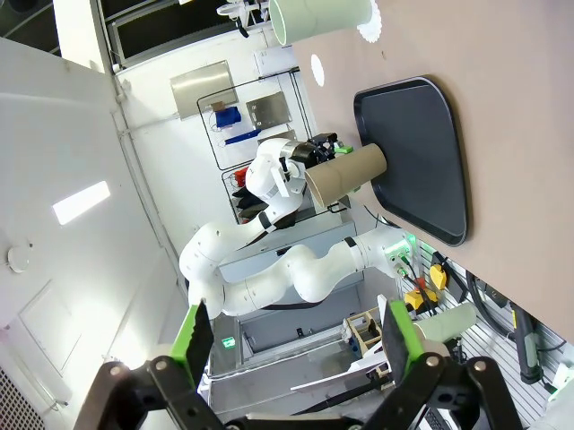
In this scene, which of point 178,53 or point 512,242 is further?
point 178,53

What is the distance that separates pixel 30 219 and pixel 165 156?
2.489 metres

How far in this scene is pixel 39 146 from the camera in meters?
2.423

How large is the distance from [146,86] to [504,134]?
15.520ft

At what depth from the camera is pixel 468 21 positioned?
0.281 m

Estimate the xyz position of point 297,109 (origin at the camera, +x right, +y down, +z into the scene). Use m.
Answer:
(0.263, -1.527, 4.136)

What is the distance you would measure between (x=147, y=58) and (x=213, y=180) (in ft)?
6.739

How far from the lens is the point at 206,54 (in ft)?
13.124

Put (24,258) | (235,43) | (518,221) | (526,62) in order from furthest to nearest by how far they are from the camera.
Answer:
1. (235,43)
2. (24,258)
3. (518,221)
4. (526,62)

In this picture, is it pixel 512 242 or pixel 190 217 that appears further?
pixel 190 217

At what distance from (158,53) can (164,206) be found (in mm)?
2253

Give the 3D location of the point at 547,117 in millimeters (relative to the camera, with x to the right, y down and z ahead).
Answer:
(268, -107, 231)

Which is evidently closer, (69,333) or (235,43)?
(69,333)

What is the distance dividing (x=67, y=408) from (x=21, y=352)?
0.534m

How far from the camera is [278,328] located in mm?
4795

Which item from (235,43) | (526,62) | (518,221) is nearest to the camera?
(526,62)

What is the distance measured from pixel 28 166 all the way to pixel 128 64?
8.385 feet

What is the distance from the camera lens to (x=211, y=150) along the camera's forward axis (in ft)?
14.329

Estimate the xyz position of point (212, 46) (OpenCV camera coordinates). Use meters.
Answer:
(-0.896, -2.458, 3.966)

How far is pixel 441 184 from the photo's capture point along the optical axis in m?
0.505

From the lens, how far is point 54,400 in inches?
65.27

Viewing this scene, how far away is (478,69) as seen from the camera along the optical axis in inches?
12.22

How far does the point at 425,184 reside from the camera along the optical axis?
56.3 centimetres
